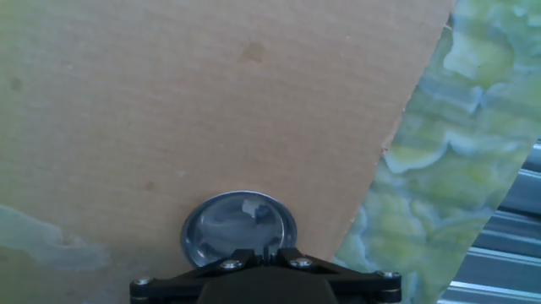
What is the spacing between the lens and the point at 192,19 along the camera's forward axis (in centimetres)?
20.3

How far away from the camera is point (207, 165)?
24.3 centimetres

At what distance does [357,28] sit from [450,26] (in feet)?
0.193

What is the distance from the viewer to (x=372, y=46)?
0.220 meters

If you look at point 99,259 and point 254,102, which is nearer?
point 254,102

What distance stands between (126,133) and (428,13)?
7.40 inches

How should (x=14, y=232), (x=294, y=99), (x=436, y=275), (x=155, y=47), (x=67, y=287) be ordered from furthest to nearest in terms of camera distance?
(x=436, y=275), (x=67, y=287), (x=14, y=232), (x=294, y=99), (x=155, y=47)

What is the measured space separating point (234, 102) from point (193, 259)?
11.5 centimetres

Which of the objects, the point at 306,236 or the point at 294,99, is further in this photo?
the point at 306,236

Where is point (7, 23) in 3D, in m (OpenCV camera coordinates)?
(-0.137, -0.065, 0.197)

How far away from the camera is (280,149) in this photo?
0.800 feet

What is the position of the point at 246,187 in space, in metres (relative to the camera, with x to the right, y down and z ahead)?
(-0.018, 0.026, 0.253)

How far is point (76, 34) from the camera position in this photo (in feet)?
0.661

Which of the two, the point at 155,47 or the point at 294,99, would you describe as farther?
the point at 294,99

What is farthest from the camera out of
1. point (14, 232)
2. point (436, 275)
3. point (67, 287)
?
point (436, 275)

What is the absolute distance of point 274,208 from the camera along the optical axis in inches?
10.25

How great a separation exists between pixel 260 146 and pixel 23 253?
17.8 centimetres

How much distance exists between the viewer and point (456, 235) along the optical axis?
30.1 cm

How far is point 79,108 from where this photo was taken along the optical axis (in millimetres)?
219

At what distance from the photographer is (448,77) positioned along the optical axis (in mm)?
241

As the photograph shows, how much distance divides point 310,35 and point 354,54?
0.095 ft

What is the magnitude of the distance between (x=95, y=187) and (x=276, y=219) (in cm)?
11.9

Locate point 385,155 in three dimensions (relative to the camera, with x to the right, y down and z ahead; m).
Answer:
(0.077, 0.005, 0.262)
